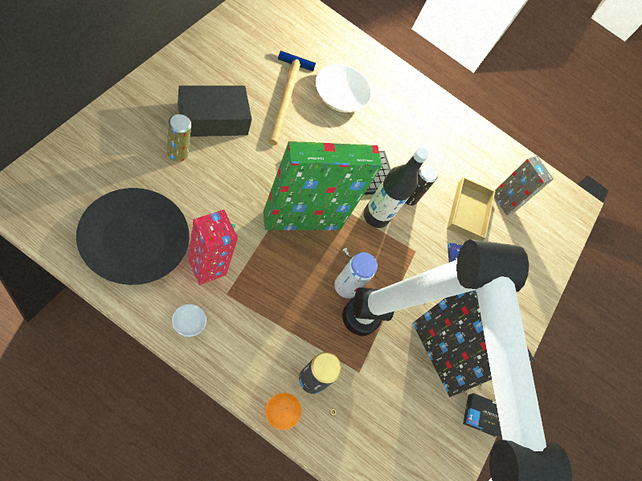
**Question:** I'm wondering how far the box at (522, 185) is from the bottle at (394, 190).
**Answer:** 0.43 m.

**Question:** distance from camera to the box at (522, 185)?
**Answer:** 1.58 m.

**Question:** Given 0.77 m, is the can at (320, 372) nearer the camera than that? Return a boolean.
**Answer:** False

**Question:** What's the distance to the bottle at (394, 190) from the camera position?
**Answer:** 1.38 m.

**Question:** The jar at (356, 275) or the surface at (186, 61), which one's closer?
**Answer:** The jar at (356, 275).

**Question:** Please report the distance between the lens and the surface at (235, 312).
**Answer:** 1.33 m.

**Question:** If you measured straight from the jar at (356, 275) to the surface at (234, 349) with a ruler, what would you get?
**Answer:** 0.32 m.

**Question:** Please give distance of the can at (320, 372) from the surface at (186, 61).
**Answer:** 0.95 m.

